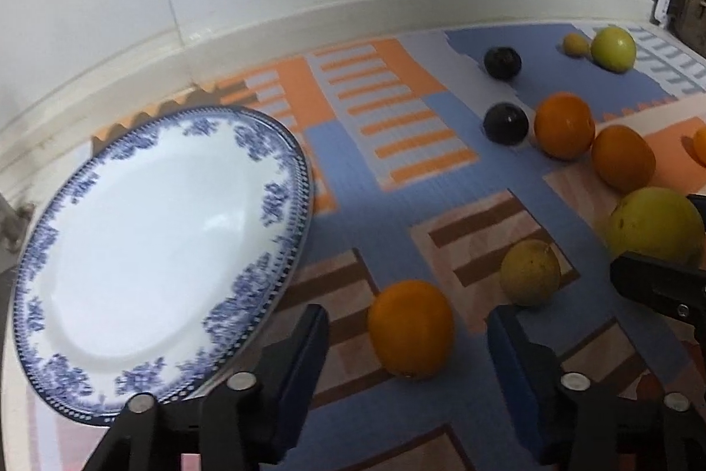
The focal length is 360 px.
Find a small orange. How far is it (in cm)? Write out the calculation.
Location: (410, 328)
Endpoints: (369, 336), (454, 323)
Size in pixels = sqrt((454 - 369)**2 + (336 - 323)**2) = 86 px
Physical size ~ 3.0 cm
Distance = focal length * physical size / size in pixels = 360 * 3.0 / 86 = 12.6 cm
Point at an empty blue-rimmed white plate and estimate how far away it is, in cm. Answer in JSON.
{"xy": [159, 233], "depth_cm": 16.8}
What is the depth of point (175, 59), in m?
0.253
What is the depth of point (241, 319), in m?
0.129
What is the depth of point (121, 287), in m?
0.146
